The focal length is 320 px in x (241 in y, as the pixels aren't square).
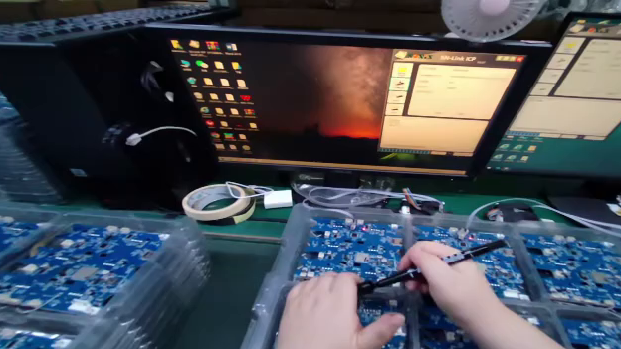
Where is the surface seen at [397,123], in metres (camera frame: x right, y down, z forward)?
(0.125, -0.097, 0.431)

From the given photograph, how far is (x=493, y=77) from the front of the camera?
34.0 cm

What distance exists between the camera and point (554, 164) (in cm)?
46.9

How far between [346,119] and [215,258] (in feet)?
1.031

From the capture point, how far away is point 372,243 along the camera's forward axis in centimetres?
43.4

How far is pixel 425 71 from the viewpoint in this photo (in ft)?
1.149

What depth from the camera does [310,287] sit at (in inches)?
12.92

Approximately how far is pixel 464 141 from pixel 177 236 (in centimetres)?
41.5

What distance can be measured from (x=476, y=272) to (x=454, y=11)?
331 millimetres

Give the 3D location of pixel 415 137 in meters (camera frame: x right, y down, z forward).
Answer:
(0.157, -0.073, 0.447)

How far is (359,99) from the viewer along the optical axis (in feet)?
1.323

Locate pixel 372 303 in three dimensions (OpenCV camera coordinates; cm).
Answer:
(7.3, 19.1, 37.0)

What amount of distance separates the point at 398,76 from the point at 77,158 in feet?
1.600

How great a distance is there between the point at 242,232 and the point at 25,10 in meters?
0.883

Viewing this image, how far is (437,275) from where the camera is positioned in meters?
0.265

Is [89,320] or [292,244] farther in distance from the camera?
[292,244]

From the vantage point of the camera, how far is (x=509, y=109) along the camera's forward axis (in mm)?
376

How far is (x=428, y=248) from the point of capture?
298 mm

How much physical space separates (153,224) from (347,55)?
0.358m
